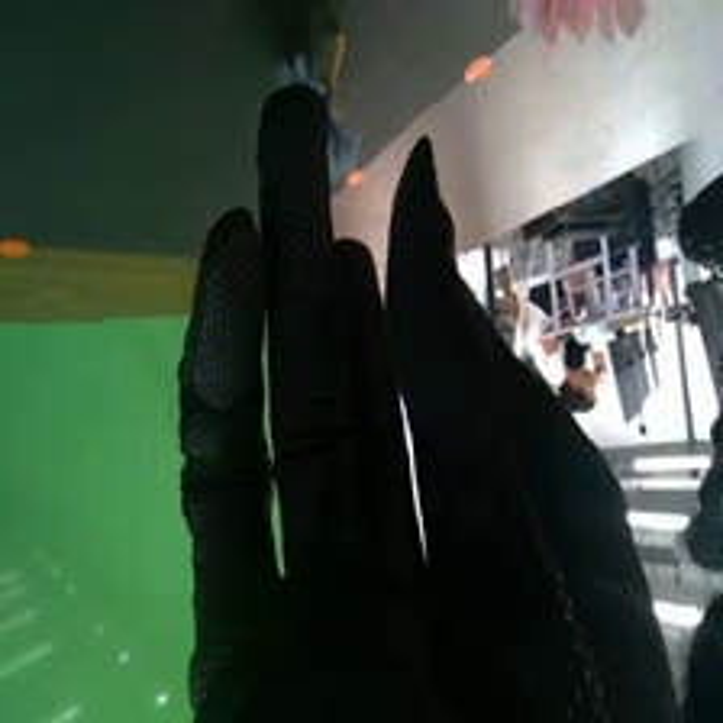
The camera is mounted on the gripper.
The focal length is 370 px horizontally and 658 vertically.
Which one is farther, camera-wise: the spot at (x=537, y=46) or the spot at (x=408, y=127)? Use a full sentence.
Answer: Between the spot at (x=537, y=46) and the spot at (x=408, y=127), the greater distance from the camera belongs to the spot at (x=408, y=127).
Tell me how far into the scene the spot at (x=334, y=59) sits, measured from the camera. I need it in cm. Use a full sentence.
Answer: The spot at (x=334, y=59) lies at roughly 13.9 cm from the camera.
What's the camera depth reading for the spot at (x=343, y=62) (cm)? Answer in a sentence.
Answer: The distance between the camera and the spot at (x=343, y=62) comes out to 15.1 cm.
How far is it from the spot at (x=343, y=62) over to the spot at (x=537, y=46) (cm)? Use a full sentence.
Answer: The distance from the spot at (x=343, y=62) to the spot at (x=537, y=46) is 9.1 cm.
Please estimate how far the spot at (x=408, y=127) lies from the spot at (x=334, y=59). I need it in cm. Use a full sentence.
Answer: A string stretched from the spot at (x=408, y=127) to the spot at (x=334, y=59) would measure 6.8 cm.
